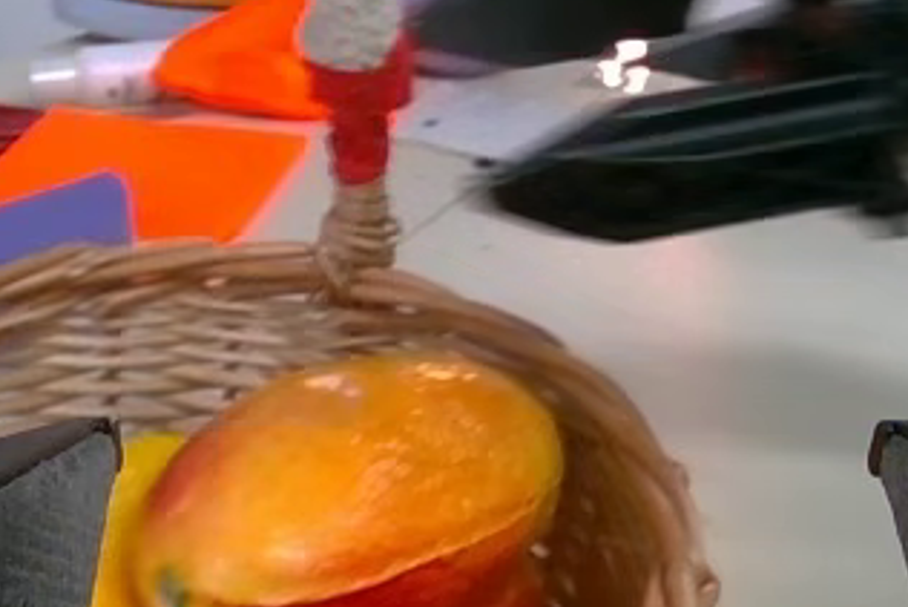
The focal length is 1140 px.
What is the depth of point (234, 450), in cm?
21.9
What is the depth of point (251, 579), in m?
0.200
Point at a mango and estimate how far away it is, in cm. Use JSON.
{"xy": [354, 501], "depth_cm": 20.9}
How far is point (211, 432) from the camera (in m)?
0.228
